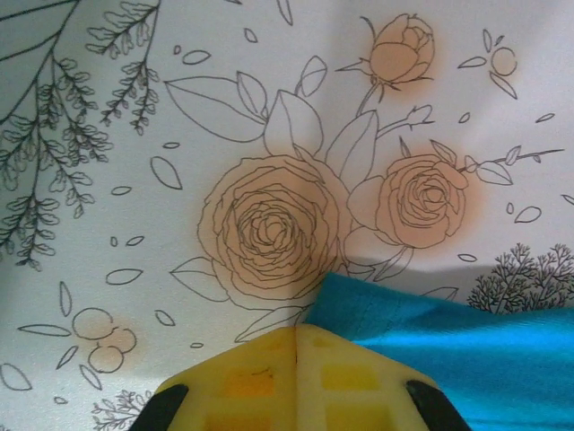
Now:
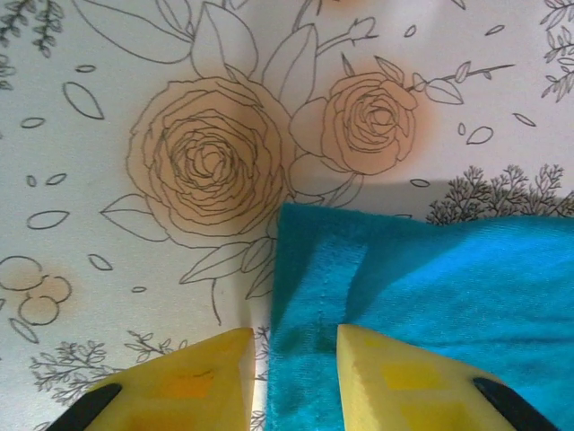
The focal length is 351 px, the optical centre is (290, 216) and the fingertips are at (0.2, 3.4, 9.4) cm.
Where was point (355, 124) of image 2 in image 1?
[408, 201]
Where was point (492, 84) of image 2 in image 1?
[541, 167]
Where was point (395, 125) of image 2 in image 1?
[446, 203]
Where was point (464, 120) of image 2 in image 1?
[512, 200]
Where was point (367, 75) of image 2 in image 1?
[422, 157]
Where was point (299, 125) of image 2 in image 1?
[356, 200]
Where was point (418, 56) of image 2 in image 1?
[470, 140]
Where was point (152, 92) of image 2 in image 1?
[227, 166]
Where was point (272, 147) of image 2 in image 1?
[330, 220]
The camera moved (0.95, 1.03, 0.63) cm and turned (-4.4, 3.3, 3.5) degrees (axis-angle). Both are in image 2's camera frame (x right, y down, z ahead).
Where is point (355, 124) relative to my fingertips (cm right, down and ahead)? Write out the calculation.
In image 1: (408, 201)
Lens distortion: small
Without the rotation = (408, 201) rotated by (4.4, -3.3, -3.5) degrees = (385, 168)
Shift in y = 168 - 124 = 44 px
Pixels from centre = 168 - 216 = -48 px
Depth = (focal length × move down - pixels from centre × move ahead) / shift = (351 × 1.03 - (-48) × 0.63) / 44 = (361.53 - (-30.24)) / 44 = 391.77 / 44 = 8.9 cm
Right of the camera = (x - centre x) × depth / focal length = (355 - 290) × 8.9 / 351 = 1.6 cm
Down from the camera = (y - centre y) × depth / focal length = (124 - 216) × 8.9 / 351 = -2.3 cm
Offset = (right, down, depth) - fingertips = (1.6, -2.3, 8.9) - (0.2, 3.4, 9.4) = (1.4, -5.7, -0.5) cm
Between the fingers? no
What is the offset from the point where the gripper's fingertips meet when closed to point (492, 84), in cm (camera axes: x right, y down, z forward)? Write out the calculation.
In image 1: (541, 167)
Lens distortion: small
Without the rotation = (541, 167) rotated by (4.4, -3.3, -3.5) degrees = (511, 127)
Shift in y = 127 - 84 = 43 px
Pixels from centre = 127 - 216 = -89 px
Depth = (focal length × move down - pixels from centre × move ahead) / shift = (351 × 1.03 - (-89) × 0.63) / 43 = (361.53 - (-56.07)) / 43 = 417.6 / 43 = 9.7 cm
Right of the camera = (x - centre x) × depth / focal length = (492 - 290) × 9.7 / 351 = 5.6 cm
Down from the camera = (y - centre y) × depth / focal length = (84 - 216) × 9.7 / 351 = -3.6 cm
Offset = (right, down, depth) - fingertips = (5.6, -3.6, 9.7) - (0.2, 3.4, 9.4) = (5.4, -7.0, 0.3) cm
Between the fingers? no
